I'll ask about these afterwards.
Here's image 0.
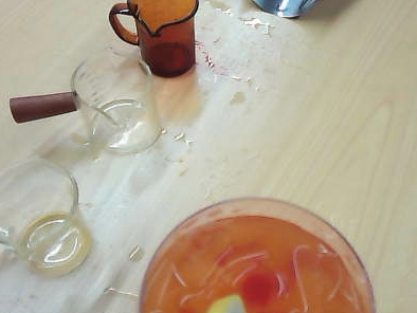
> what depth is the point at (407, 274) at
34 cm
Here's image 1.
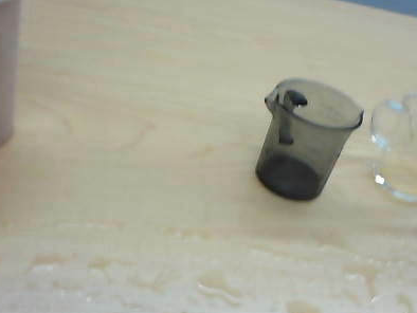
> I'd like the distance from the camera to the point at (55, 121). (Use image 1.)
33 cm
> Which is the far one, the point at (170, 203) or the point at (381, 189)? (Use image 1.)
the point at (381, 189)
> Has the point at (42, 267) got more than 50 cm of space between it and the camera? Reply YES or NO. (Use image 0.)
NO
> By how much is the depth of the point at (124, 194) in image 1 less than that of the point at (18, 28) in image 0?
20 cm
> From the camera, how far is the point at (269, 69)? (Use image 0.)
46 cm
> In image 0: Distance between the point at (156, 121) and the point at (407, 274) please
24 cm
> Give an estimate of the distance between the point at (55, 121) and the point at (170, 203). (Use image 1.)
10 cm
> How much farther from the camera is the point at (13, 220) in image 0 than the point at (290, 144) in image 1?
7 cm
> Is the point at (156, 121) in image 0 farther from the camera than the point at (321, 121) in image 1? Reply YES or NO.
YES
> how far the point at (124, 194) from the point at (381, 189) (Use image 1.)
19 cm
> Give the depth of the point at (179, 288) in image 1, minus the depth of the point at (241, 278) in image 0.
10 cm
